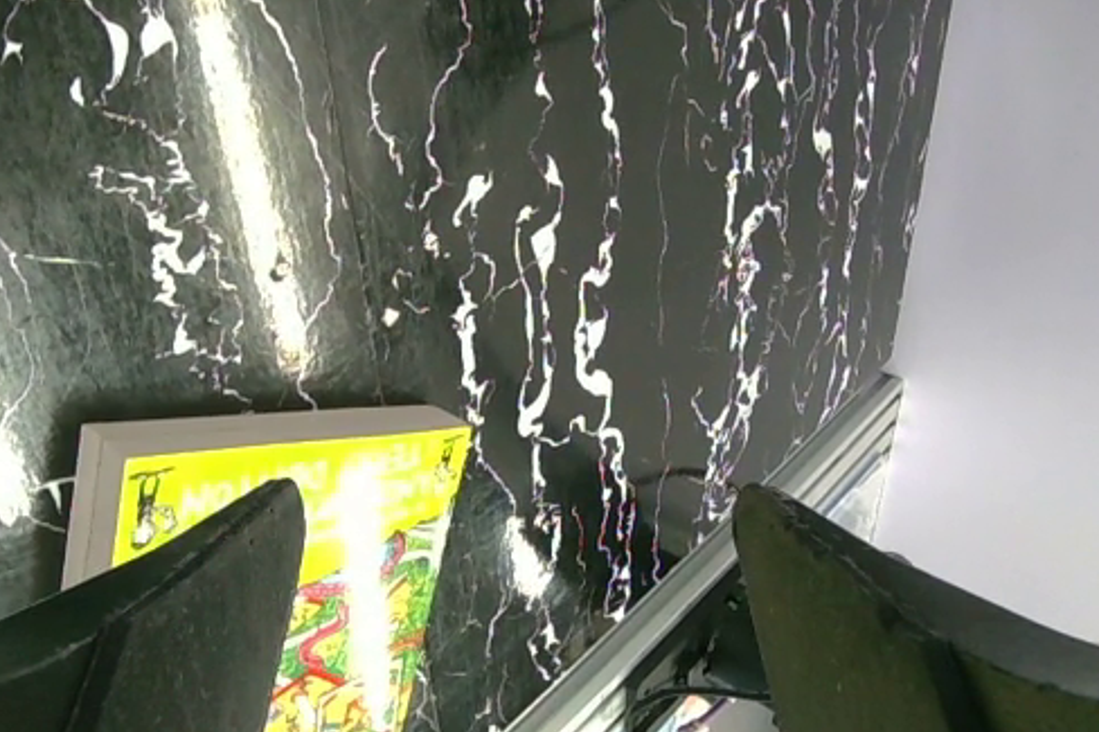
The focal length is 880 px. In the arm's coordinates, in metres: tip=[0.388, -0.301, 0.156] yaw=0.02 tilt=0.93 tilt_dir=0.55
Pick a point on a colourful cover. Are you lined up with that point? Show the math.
Colourful cover: pixel (381, 489)
Where the gripper would land, going straight down: (125, 296)
Gap right in the picture ≈ 0.061 m
Gap up in the picture ≈ -0.080 m
Picture right, in the arm's axes = (cos(yaw), sin(yaw)) = (cos(0.02), sin(0.02)) = (1.000, 0.020)
Picture up, in the arm's axes = (-sin(yaw), cos(yaw)) = (-0.020, 1.000)
Move = gap right × picture right + gap up × picture up = 0.061 × (1.000, 0.020) + (-0.080) × (-0.020, 1.000) = (0.063, -0.079) m
Target = tip + move = (0.388, -0.301) + (0.063, -0.079) = (0.451, -0.380) m
Length of the move = √(0.063² + (-0.079)²) = 0.101 m
Lined up (within 0.02 m)? 0.101 ≥ 0.02, so no
